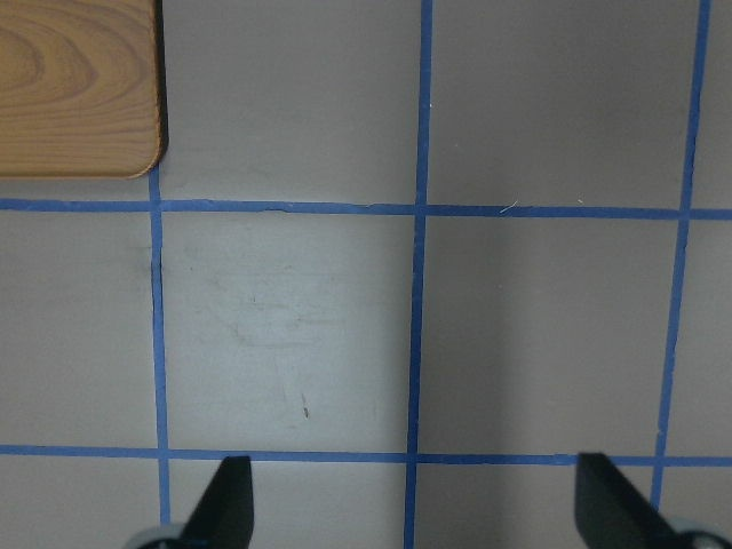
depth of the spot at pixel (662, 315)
About 49.1 cm
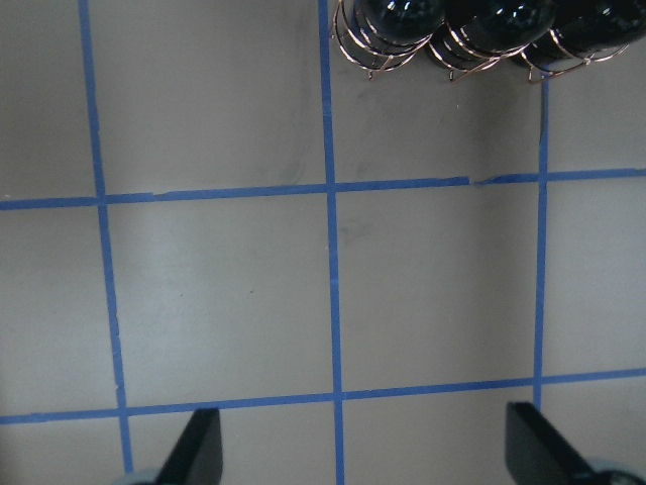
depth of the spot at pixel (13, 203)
About 48.7 cm
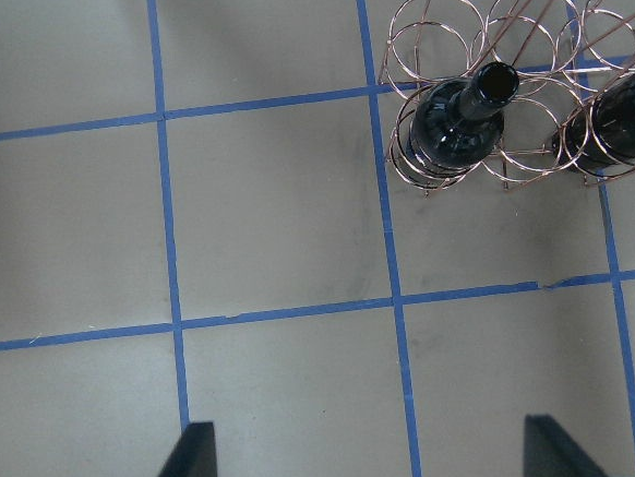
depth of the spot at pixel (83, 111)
About 58.4 cm
